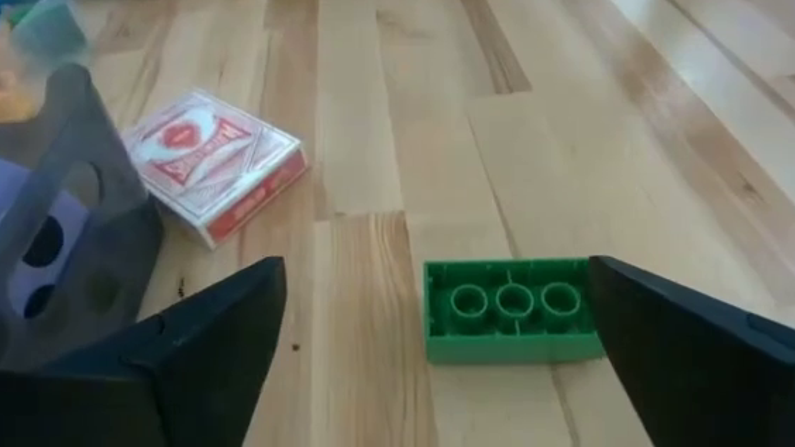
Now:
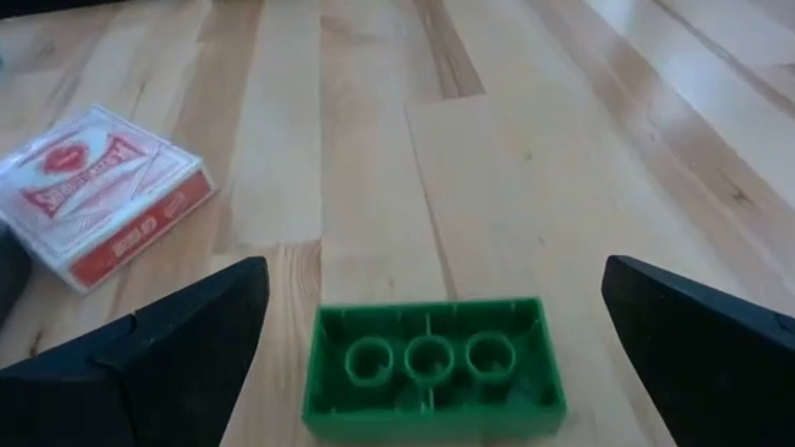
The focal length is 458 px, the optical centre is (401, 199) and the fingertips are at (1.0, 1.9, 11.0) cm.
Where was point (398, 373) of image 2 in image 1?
[491, 309]
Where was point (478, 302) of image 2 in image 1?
[549, 260]
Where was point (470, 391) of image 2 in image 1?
[544, 324]
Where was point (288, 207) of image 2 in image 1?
[372, 183]
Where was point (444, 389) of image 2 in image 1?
[525, 322]
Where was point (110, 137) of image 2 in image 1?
[216, 118]
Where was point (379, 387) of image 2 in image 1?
[478, 319]
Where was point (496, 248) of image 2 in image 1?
[550, 221]
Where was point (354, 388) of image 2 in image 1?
[460, 319]
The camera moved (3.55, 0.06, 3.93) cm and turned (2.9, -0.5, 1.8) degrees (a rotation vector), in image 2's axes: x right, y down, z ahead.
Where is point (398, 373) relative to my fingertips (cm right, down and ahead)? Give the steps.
Match in image 1: (491, 309)
Lens distortion: small
Corrected for the turn = (491, 309) rotated by (-2.9, 0.5, -1.8) degrees = (500, 331)
Parallax in x = 500 − 398 = 102 px
Pixels from centre = 500 − 401 = 99 px
Depth = (focal length × move right − pixels from centre × move ahead) ÷ parallax = (458 × 3.55 − 99 × 3.93) ÷ 102 = (1625.9 − 389.07) ÷ 102 = 1236.83 ÷ 102 = 12.1 cm
Right of the camera = (x − centre x) × depth ÷ focal length = (398 − 401) × 12.1 ÷ 458 = -0.1 cm
Down from the camera = (y − centre y) × depth ÷ focal length = (373 − 199) × 12.1 ÷ 458 = 4.6 cm
From the fingertips = (right, down, depth) − fingertips = (-0.1, 4.6, 12.1) − (1.0, 1.9, 11.0) = (-1.1, 2.7, 1.1) cm
Between the fingers? no
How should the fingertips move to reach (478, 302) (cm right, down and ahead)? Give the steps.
Match in image 1: (549, 260)
Lens distortion: small
Corrected for the turn = (549, 260) rotated by (-2.9, 0.5, -1.8) degrees = (557, 279)
Parallax in x = 557 − 478 = 79 px
Pixels from centre = 557 − 401 = 156 px
Depth = (focal length × move right − pixels from centre × move ahead) ÷ parallax = (458 × 3.55 − 156 × 3.93) ÷ 79 = (1625.9 − 613.08) ÷ 79 = 1012.82 ÷ 79 = 12.8 cm
Right of the camera = (x − centre x) × depth ÷ focal length = (478 − 401) × 12.8 ÷ 458 = 2.2 cm
Down from the camera = (y − centre y) × depth ÷ focal length = (302 − 199) × 12.8 ÷ 458 = 2.9 cm
From the fingertips = (right, down, depth) − fingertips = (2.2, 2.9, 12.8) − (1.0, 1.9, 11.0) = (1.2, 1.0, 1.8) cm
Between the fingers? maybe
